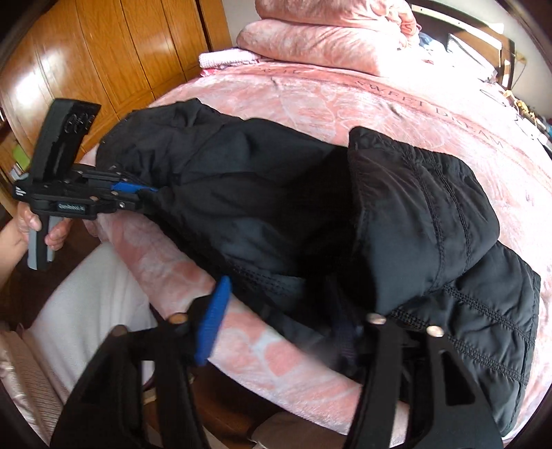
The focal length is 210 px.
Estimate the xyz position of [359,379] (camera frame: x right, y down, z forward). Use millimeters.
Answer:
(54, 101, 106)

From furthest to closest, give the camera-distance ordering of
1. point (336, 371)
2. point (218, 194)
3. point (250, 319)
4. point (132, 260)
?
point (132, 260) → point (218, 194) → point (250, 319) → point (336, 371)

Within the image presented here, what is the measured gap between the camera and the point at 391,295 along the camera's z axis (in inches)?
3.44

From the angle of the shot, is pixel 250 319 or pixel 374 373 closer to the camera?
pixel 374 373

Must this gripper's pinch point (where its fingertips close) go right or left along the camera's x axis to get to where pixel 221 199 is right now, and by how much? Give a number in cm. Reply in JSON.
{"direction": "left", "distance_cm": 4.6}

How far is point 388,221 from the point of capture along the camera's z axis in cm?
9.6

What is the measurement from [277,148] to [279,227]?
98 mm

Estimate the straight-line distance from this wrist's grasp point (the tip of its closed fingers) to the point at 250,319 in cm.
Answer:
4.3

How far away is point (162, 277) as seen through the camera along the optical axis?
17.8cm

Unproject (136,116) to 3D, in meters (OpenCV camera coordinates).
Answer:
(-0.342, -0.266, 0.377)

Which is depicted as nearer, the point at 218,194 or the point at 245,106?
the point at 218,194

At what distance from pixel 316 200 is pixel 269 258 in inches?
2.63

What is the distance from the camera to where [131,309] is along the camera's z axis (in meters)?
0.287

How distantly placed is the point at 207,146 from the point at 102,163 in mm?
297

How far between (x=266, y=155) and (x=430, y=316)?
0.670 ft

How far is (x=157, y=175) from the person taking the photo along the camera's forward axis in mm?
233

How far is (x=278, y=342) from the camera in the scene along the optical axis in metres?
0.134

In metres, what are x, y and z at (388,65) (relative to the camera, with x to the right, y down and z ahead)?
(0.342, -0.497, 0.442)

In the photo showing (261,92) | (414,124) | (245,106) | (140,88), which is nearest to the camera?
(414,124)

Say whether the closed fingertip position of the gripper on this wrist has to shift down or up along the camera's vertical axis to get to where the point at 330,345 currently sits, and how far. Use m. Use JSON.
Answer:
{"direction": "down", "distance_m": 0.045}

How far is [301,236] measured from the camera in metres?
0.148

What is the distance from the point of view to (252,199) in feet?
0.570

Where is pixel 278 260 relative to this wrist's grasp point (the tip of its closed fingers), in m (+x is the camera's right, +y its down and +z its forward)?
(-0.001, -0.014, 0.012)

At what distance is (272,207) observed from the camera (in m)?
0.170

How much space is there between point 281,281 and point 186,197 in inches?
4.14

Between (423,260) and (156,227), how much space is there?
0.251 m

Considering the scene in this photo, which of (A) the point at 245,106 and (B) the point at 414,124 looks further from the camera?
(A) the point at 245,106
